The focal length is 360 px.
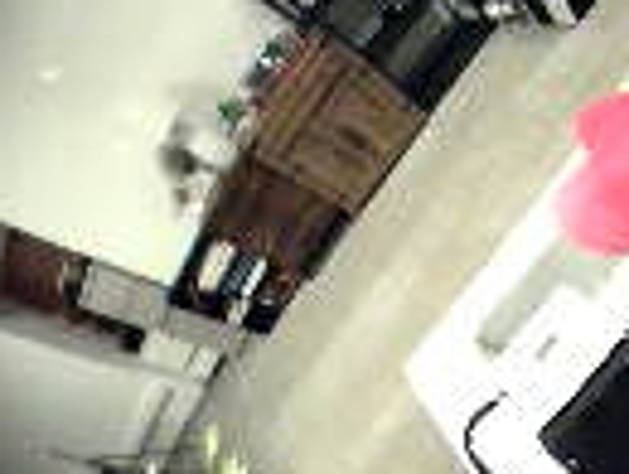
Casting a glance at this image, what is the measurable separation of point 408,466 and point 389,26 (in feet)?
8.256

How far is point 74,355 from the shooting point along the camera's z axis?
2.760 m

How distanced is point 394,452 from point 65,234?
243.2 cm

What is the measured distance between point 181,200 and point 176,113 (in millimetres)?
547

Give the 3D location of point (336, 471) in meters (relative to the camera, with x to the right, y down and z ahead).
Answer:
(0.081, 1.150, 1.569)

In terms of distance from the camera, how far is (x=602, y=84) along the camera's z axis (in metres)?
1.227

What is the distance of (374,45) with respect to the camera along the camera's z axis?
2228 mm

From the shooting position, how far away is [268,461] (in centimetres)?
208.0

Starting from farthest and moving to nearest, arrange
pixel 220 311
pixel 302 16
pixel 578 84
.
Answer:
pixel 220 311 > pixel 302 16 > pixel 578 84

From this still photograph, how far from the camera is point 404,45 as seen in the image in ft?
8.152

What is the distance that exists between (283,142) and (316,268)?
93.7cm

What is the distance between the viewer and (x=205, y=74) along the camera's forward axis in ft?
7.133

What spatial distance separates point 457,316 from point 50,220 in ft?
8.604

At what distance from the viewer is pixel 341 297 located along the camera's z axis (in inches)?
86.56

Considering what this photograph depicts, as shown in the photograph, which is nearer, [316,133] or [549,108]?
[549,108]

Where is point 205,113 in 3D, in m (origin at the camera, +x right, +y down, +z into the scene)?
(-0.686, -0.780, 2.258)

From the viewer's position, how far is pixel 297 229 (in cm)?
245.7

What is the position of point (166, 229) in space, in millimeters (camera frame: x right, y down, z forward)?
(-1005, -68, 2449)

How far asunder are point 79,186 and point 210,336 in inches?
58.97

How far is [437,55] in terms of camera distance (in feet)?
8.389

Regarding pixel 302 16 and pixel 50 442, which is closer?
pixel 302 16

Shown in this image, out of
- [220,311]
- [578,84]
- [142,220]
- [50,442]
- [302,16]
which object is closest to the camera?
[578,84]

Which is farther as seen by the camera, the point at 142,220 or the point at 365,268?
the point at 142,220
